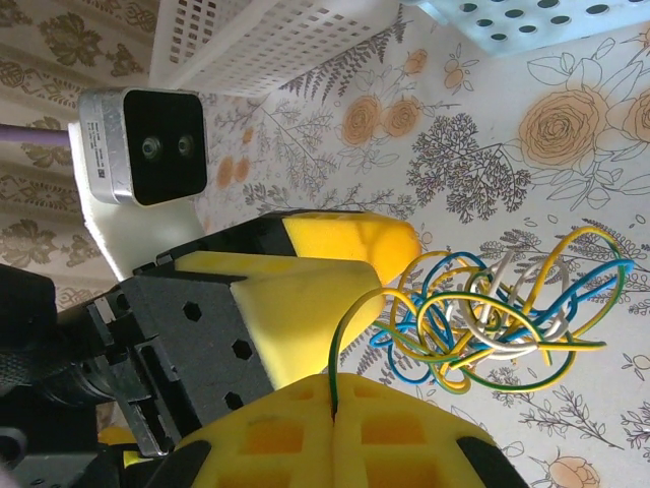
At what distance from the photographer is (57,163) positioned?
540 millimetres

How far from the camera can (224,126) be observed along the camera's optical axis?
487mm

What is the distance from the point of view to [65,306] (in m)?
0.575

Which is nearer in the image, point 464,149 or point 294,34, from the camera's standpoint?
point 464,149

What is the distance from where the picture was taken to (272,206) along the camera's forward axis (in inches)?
14.88

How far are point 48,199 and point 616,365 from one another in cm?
64.1

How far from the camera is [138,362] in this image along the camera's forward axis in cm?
12.9

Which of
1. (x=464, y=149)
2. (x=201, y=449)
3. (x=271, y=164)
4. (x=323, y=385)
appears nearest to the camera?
(x=201, y=449)

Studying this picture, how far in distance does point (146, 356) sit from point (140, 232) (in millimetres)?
55

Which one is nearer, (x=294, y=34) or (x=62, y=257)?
(x=294, y=34)

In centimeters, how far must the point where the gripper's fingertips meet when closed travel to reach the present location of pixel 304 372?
1.2

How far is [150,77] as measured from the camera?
380mm

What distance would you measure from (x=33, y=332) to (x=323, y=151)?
0.238 m

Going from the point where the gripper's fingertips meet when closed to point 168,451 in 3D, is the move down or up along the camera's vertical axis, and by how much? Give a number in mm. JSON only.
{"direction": "down", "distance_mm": 36}

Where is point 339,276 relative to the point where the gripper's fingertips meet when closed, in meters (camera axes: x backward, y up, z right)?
(-0.015, 0.027, 0.002)

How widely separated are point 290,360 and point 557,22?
195 mm

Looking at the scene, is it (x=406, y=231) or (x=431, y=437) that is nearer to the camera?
(x=431, y=437)

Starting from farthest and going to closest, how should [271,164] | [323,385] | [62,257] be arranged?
1. [62,257]
2. [271,164]
3. [323,385]

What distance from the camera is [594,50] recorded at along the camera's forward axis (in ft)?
0.626

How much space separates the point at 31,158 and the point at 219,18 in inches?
12.75

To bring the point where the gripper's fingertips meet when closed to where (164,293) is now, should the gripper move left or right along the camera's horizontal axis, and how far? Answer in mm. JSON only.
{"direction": "left", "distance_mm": 47}

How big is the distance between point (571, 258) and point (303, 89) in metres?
0.277

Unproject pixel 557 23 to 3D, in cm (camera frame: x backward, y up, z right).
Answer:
(-18.4, 10.3, 10.8)

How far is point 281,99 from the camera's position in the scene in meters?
0.400

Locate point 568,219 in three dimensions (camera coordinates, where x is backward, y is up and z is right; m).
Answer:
(-0.188, 0.012, 0.115)

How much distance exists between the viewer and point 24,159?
0.516 meters

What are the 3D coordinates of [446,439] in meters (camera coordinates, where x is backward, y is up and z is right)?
(-0.062, -0.031, 0.019)
